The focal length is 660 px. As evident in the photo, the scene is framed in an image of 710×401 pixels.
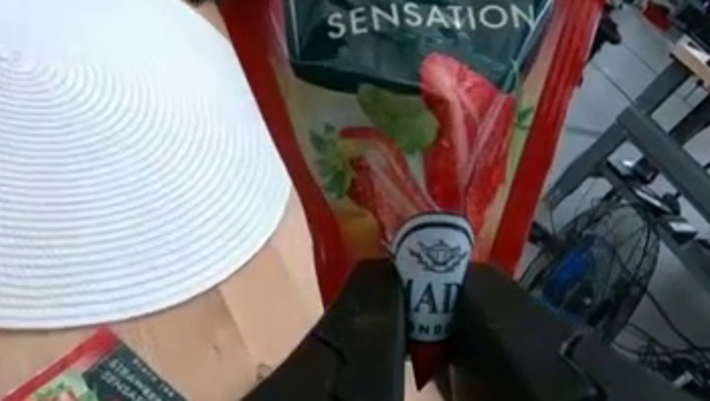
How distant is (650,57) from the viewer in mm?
4552

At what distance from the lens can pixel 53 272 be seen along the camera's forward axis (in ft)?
0.988

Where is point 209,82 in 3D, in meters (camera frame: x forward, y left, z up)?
(0.475, 0.106, 0.087)

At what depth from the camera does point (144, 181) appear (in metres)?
0.372

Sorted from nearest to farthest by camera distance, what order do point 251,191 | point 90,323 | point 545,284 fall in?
1. point 90,323
2. point 251,191
3. point 545,284

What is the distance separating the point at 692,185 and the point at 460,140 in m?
2.392

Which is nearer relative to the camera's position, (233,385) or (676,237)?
(233,385)

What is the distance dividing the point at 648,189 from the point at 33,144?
2.597 metres

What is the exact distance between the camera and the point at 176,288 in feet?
1.096

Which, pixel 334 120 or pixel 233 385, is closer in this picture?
pixel 334 120

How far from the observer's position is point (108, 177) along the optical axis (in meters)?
0.358

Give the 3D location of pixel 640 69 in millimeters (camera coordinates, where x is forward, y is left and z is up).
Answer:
(4360, -1930, 885)

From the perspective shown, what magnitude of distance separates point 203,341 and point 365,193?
0.248 meters

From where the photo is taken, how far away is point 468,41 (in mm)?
97

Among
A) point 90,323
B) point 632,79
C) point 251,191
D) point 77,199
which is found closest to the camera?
point 90,323

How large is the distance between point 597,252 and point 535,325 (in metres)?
1.777

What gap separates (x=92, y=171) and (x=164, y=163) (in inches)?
1.82

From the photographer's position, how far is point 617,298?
1.685 metres

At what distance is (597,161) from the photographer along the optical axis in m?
2.578

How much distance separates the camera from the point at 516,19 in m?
0.098

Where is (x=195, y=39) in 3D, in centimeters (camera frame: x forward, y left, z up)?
(50.5, 12.4, 12.6)

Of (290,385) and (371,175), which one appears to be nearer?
(290,385)

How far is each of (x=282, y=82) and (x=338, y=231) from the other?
24mm
